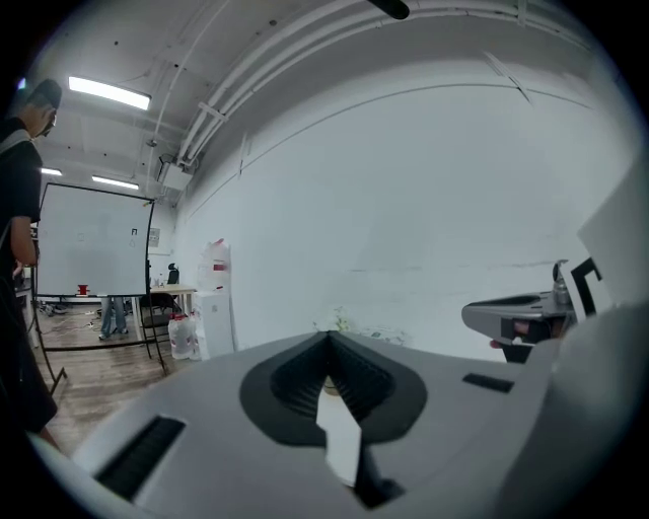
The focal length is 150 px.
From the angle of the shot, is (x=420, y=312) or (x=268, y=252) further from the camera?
(x=268, y=252)

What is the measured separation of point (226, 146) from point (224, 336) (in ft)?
8.197

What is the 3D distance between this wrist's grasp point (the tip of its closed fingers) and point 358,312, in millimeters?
674

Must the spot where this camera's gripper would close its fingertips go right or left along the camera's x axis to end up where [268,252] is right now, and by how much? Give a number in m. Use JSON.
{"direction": "left", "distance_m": 0.433}

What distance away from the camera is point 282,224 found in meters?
1.024

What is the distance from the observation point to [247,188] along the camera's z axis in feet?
4.255

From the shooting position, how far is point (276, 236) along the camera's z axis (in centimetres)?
104.9

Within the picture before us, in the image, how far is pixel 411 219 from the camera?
0.632 m

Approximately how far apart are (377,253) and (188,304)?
10.000 ft

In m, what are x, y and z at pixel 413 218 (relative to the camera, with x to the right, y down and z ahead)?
(0.395, -0.184, 0.628)

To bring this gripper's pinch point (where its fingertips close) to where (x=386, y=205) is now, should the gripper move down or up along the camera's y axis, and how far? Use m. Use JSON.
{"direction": "up", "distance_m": 0.314}

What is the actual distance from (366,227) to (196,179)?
11.760 feet

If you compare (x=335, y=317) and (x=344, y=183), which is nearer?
(x=335, y=317)

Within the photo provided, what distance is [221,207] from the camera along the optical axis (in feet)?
5.153

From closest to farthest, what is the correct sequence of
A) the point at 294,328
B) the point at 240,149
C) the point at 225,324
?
the point at 294,328 < the point at 225,324 < the point at 240,149

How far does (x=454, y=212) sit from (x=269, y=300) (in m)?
1.214

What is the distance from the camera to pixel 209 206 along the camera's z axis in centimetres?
179.5

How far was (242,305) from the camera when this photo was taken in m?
1.234

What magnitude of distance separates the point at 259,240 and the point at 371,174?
925 mm

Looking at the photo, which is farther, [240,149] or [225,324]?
[240,149]

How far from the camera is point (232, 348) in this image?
4.229 feet

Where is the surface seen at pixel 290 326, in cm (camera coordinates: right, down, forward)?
(-23.3, 44.7, 94.2)

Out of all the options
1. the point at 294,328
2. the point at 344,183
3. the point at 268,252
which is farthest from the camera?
the point at 268,252

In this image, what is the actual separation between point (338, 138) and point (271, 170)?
61.6 cm

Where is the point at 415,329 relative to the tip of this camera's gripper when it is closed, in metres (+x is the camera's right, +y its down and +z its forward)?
(0.388, 0.263, 0.479)

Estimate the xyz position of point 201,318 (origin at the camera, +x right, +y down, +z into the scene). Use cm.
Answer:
(-112.7, 54.2, 110.4)

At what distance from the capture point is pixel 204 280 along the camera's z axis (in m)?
1.201
